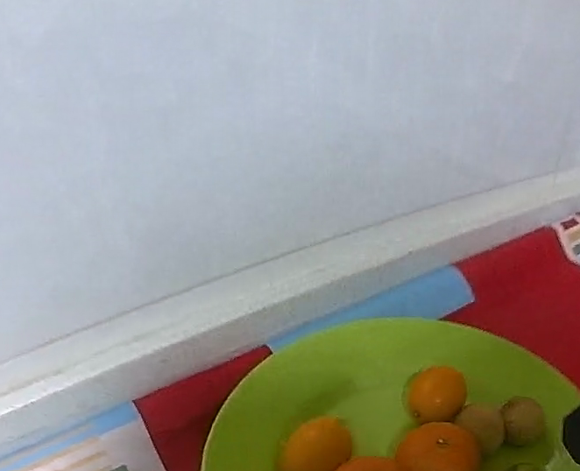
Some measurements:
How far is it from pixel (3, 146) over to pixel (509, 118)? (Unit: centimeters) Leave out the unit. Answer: 33.2
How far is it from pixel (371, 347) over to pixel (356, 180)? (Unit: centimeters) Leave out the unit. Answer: 10.0
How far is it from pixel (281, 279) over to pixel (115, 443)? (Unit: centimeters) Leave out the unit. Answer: 13.3
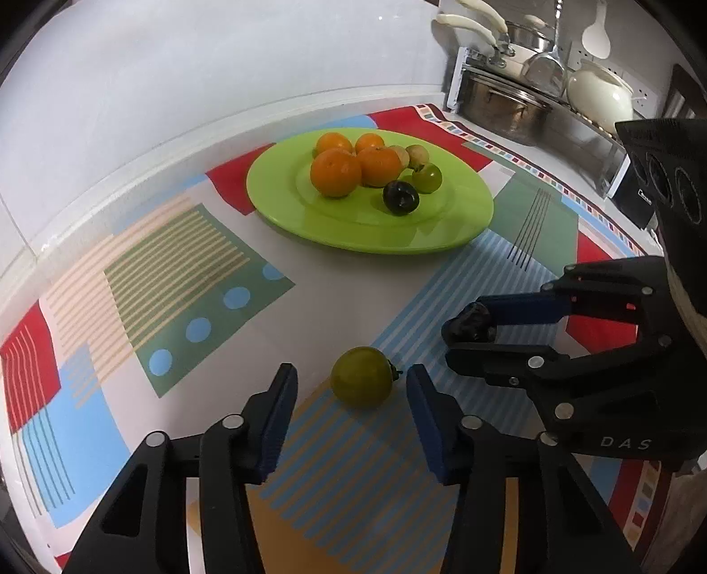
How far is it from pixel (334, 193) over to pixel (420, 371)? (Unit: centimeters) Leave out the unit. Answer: 15.2
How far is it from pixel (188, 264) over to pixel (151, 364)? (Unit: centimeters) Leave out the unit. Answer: 7.5
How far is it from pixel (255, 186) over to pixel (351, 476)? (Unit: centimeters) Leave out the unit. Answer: 20.5
